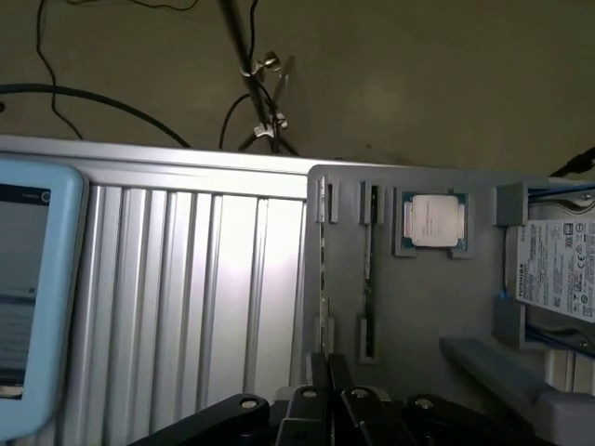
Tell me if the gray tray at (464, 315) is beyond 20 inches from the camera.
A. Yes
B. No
B. No
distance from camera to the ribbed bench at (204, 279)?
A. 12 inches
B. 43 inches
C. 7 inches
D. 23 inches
A. 12 inches
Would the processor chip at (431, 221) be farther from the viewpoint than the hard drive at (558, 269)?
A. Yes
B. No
A. Yes
